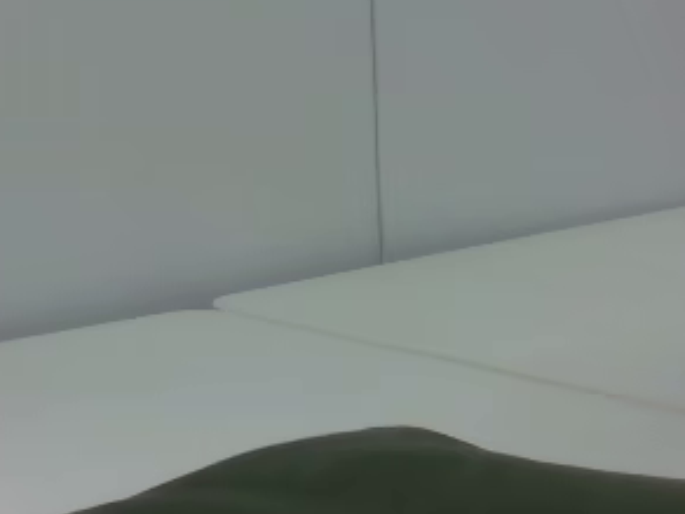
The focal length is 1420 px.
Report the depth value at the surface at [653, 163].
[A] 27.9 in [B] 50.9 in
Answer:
[B] 50.9 in
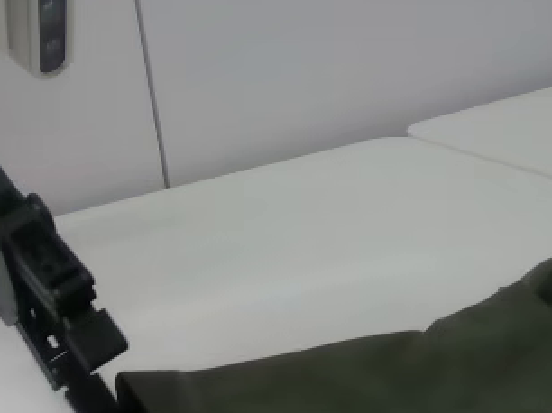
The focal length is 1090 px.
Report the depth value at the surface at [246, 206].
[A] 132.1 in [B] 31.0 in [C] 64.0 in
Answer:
[B] 31.0 in
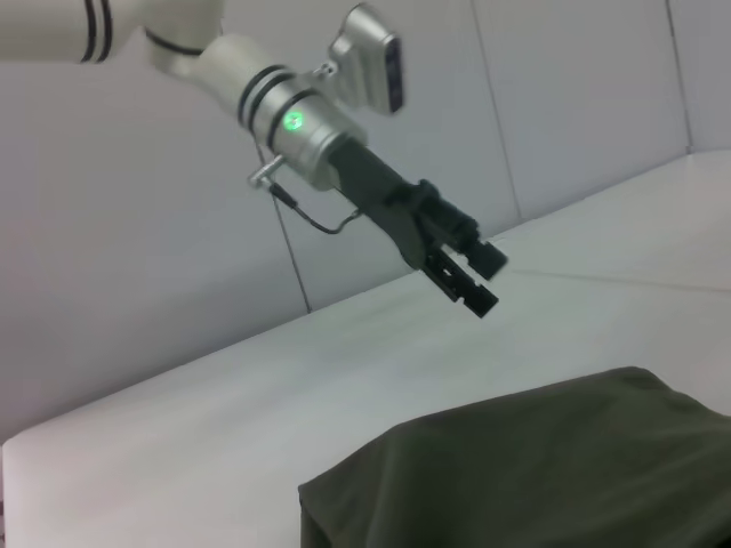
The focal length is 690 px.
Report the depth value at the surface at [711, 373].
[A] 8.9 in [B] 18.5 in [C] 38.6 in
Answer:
[B] 18.5 in
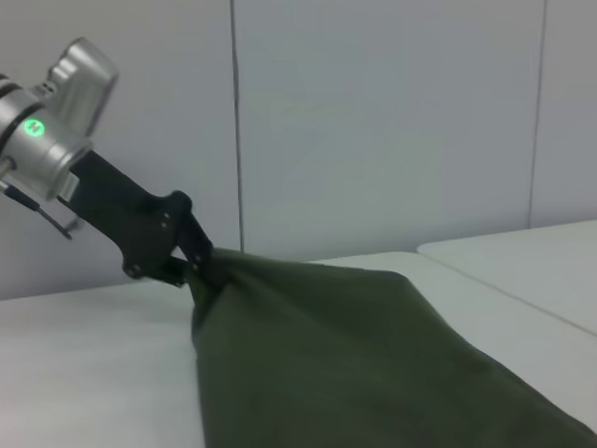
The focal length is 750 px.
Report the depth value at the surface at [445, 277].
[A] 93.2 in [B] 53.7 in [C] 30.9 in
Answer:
[C] 30.9 in
